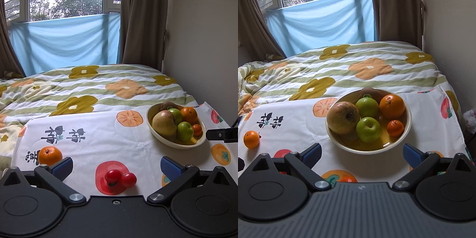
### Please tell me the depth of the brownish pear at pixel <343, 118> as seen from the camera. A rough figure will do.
I'd estimate 0.28 metres.

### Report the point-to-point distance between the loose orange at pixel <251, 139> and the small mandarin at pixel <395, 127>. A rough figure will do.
0.39 metres or so.

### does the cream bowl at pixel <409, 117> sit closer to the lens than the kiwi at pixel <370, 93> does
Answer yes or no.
yes

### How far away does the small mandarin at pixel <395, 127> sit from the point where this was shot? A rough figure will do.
I'd estimate 0.28 metres.

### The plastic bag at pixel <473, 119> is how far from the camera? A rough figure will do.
Estimated at 0.57 metres.

